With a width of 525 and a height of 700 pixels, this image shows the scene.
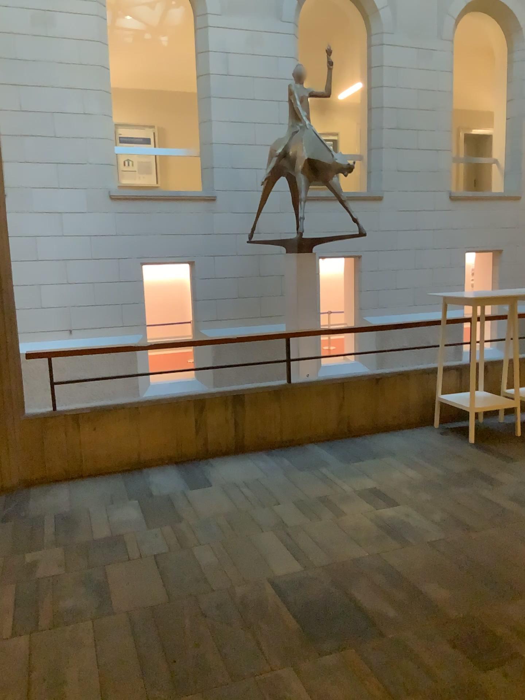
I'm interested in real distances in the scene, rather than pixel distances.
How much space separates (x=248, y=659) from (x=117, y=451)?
2349 millimetres

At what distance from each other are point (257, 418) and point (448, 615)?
8.03 ft

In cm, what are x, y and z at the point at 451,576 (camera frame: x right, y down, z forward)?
(89, 111, 274)

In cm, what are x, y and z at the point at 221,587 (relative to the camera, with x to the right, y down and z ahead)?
(-19, 115, 272)

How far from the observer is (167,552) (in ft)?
10.0

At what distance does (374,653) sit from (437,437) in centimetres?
280

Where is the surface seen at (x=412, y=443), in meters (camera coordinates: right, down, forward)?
(1.23, 0.82, 4.71)

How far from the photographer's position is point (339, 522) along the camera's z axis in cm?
335

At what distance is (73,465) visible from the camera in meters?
4.21

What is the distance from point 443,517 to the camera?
132 inches

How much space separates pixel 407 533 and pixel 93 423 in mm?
2342

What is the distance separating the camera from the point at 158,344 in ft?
14.8

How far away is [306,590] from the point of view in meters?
2.68

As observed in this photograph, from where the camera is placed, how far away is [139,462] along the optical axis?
439cm

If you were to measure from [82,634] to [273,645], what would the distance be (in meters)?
0.80

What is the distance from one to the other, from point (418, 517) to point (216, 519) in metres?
1.18

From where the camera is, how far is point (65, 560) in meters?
3.01

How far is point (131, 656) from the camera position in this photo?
2277 millimetres
